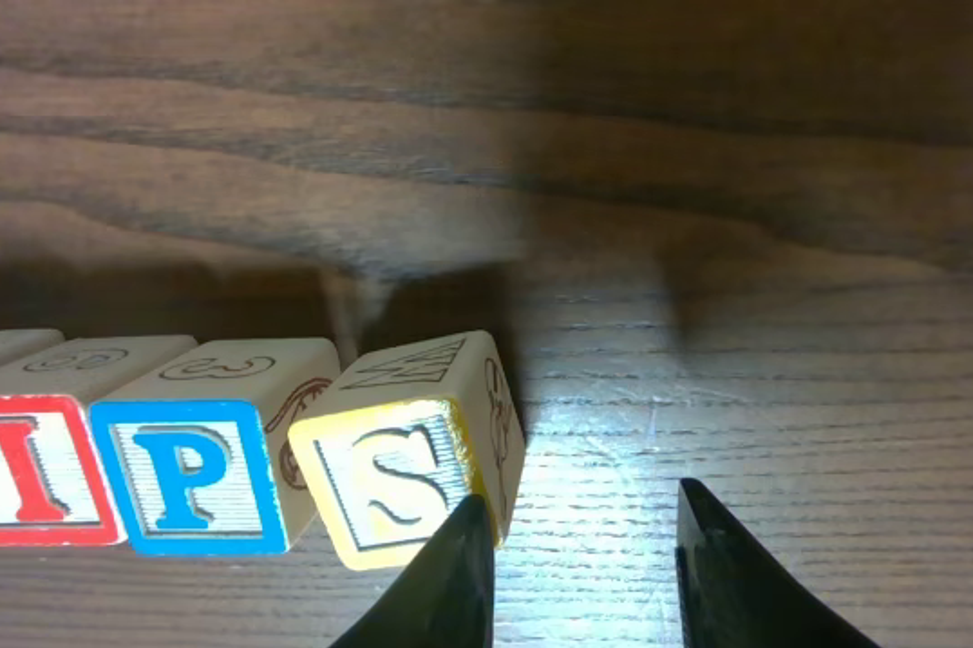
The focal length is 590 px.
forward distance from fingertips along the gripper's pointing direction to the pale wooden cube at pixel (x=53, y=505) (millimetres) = 7
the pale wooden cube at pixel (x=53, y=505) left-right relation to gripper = left
